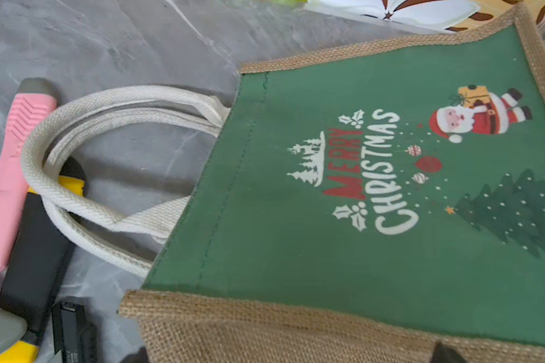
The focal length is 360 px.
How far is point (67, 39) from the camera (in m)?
0.360
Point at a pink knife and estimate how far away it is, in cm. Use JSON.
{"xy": [34, 104], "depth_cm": 30.7}
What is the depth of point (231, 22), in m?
0.417
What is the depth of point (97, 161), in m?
0.313
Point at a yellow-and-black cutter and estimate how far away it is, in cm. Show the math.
Position in the image: (42, 252)
Endpoints: (1, 290), (53, 304)
Apparent span = √((53 − 1)² + (304 − 290)²) = 54 px
Actual span ≈ 3.5 cm
Distance = focal length × actual span ÷ apparent span = 360 × 3.5 ÷ 54 = 23.3 cm
